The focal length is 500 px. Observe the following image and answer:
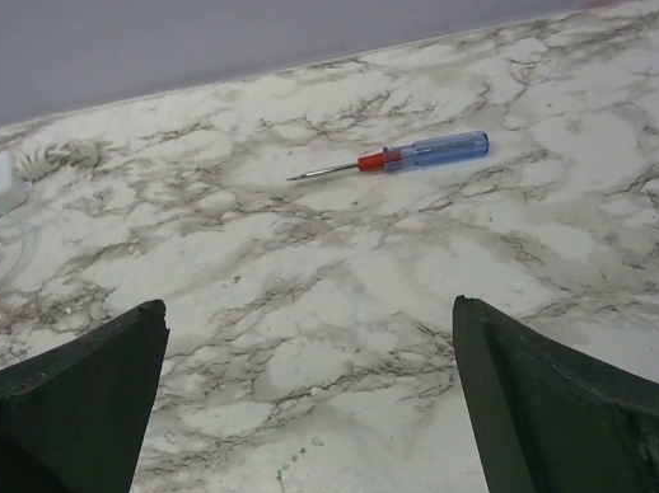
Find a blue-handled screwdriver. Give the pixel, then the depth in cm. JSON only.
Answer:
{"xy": [428, 150], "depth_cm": 46.1}

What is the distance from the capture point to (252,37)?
588 mm

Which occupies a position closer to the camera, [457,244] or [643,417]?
[643,417]

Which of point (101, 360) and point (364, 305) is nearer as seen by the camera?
point (101, 360)

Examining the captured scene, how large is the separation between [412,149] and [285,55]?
0.790ft

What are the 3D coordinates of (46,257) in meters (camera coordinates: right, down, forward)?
(-0.315, 0.012, 0.551)

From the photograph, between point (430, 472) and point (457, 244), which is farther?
point (457, 244)

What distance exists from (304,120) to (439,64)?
6.28 inches

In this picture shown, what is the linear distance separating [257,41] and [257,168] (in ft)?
0.57

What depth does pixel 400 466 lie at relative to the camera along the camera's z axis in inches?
13.48

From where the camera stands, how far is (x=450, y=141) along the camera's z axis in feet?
1.50

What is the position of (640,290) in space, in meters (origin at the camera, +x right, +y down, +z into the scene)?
(0.227, 0.032, 0.360)

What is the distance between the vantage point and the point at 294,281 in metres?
0.45

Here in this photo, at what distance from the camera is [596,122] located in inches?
17.60

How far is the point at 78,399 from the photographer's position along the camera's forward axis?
97 millimetres

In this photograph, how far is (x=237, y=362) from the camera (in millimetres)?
419

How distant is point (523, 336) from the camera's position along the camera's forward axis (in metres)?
0.11

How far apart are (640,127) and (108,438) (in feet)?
1.56
